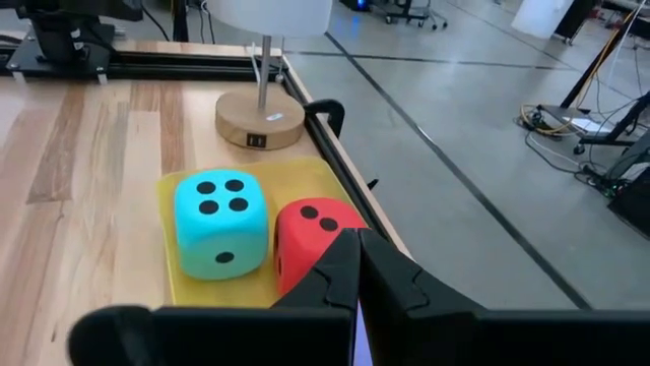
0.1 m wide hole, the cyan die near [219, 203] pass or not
Yep

